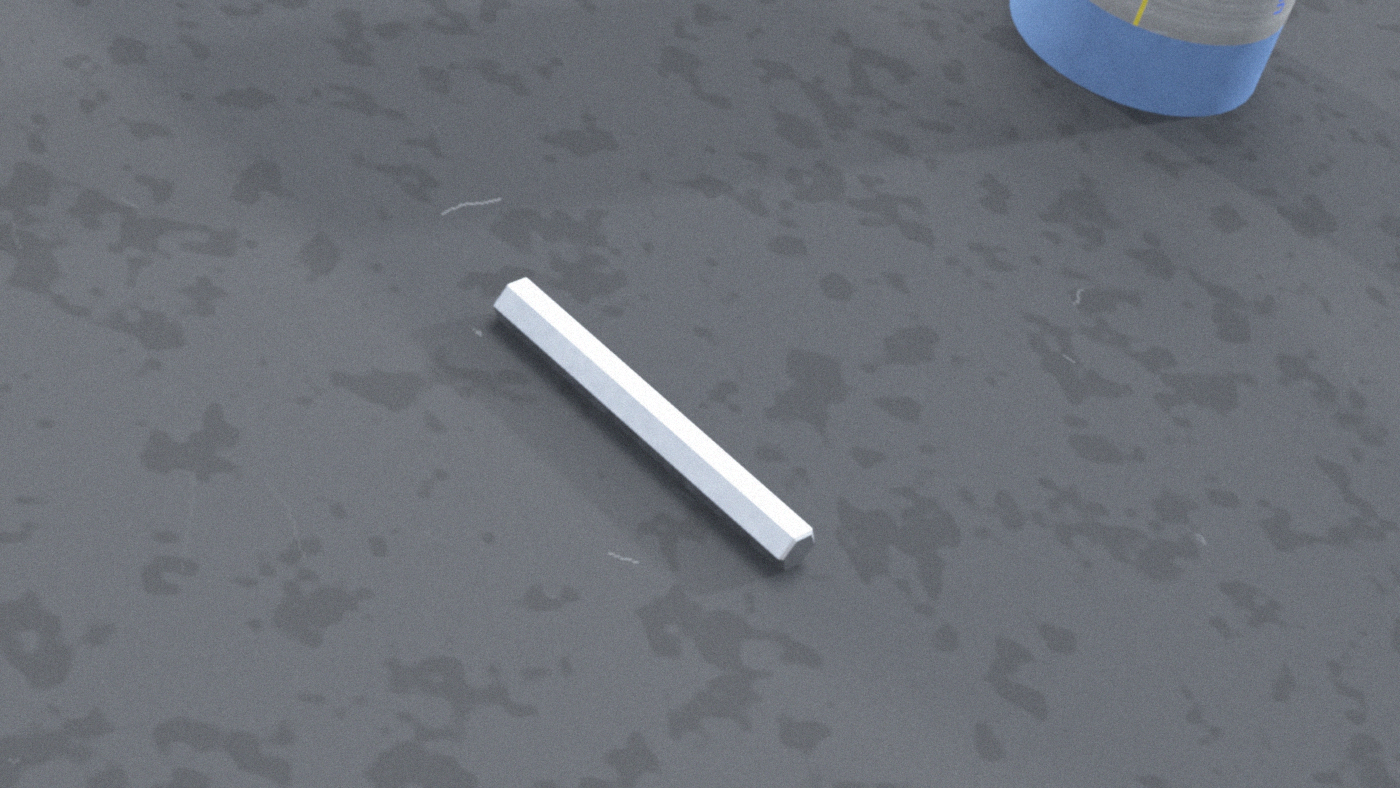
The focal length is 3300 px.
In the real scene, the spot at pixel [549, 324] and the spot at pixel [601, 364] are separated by 1.0 cm, point to point.
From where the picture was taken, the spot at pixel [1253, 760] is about 44.0 cm away.
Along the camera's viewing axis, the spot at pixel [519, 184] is 49.6 cm out.
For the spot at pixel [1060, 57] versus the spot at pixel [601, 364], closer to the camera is the spot at pixel [601, 364].
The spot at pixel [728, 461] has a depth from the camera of 44.9 cm.
